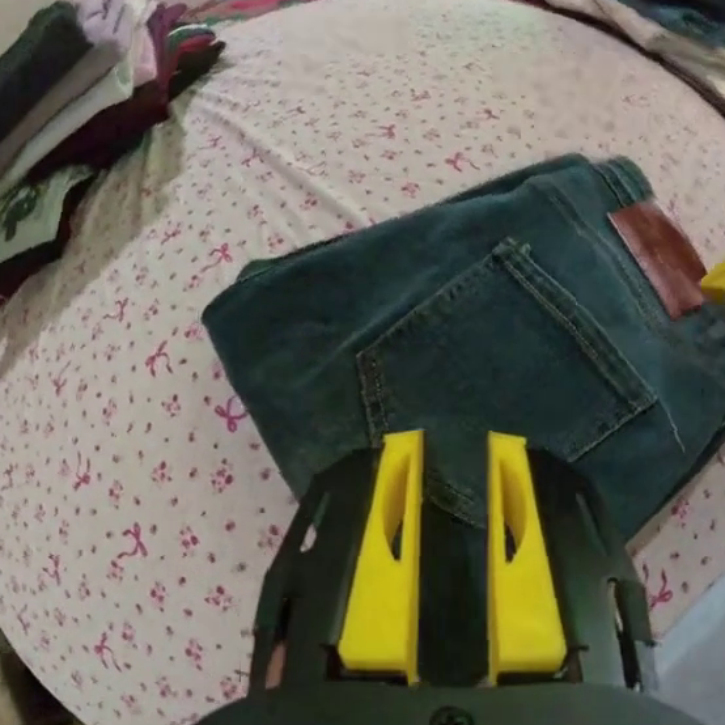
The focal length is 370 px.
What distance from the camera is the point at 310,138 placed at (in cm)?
43.0

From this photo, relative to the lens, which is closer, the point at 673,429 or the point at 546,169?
the point at 673,429

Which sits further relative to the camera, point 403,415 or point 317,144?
point 317,144

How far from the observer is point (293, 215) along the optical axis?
1.215 ft

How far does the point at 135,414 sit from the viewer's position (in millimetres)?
314

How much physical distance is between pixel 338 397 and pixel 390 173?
10.28 inches

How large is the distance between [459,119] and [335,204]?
0.667 feet

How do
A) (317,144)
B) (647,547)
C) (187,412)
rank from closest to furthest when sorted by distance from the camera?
(647,547) < (187,412) < (317,144)

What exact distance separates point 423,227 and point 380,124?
0.234m

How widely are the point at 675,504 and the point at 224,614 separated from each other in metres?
0.359

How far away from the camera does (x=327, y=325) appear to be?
26.8 cm

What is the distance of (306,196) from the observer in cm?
37.9

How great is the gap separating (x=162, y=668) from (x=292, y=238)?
1.295 ft

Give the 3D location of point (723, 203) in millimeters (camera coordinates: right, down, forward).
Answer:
(435, -243, 306)

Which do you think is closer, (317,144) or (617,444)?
(617,444)

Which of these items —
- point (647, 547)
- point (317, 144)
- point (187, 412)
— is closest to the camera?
point (647, 547)

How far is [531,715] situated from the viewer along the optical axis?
0.032 meters

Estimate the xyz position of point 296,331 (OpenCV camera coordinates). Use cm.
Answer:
(-4.7, -2.3, 26.8)

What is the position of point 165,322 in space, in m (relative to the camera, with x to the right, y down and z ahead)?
(-0.194, -0.045, 0.348)

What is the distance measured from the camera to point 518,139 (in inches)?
14.87

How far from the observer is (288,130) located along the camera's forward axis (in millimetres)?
449

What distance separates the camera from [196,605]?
0.235 meters

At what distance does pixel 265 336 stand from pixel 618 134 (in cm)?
50.2
